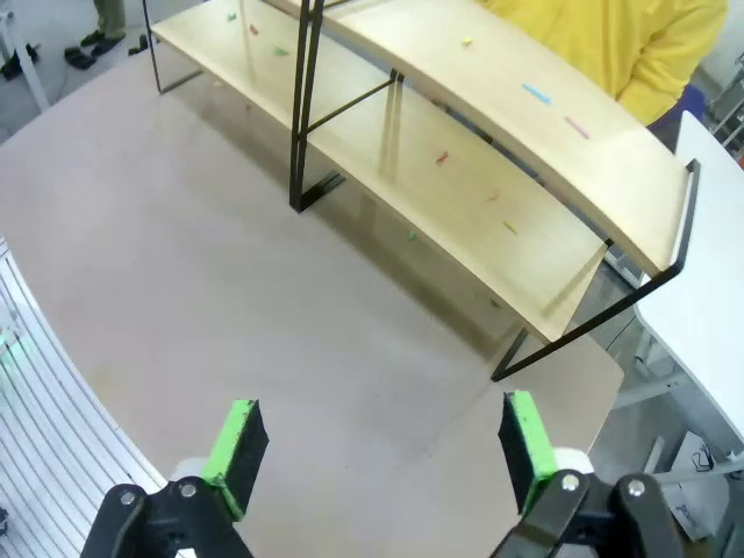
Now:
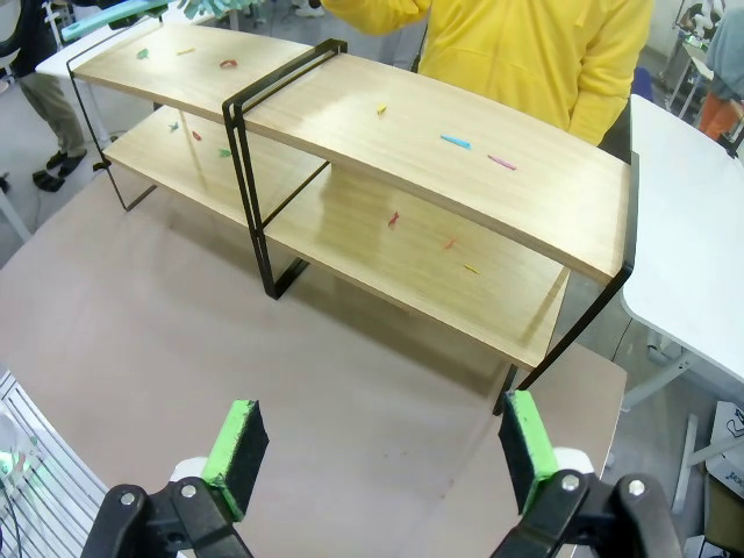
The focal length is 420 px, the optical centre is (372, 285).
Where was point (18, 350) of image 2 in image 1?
[17, 216]
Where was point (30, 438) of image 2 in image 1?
[11, 312]
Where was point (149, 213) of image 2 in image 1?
[183, 100]
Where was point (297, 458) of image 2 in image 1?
[286, 379]
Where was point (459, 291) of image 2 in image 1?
[494, 246]
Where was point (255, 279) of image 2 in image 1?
[281, 187]
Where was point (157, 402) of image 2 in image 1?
[152, 293]
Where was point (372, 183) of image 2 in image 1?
[426, 117]
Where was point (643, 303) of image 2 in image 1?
[652, 312]
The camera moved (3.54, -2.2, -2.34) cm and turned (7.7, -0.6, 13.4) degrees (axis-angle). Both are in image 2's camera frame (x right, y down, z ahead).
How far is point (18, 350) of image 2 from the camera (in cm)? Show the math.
Same point in image 1: (17, 216)
Lens distortion: too large to triangulate
Estimated depth ≈ 57.2 cm
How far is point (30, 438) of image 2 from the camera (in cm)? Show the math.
Same point in image 1: (11, 312)
Lens distortion: too large to triangulate
Estimated depth ≈ 61.0 cm
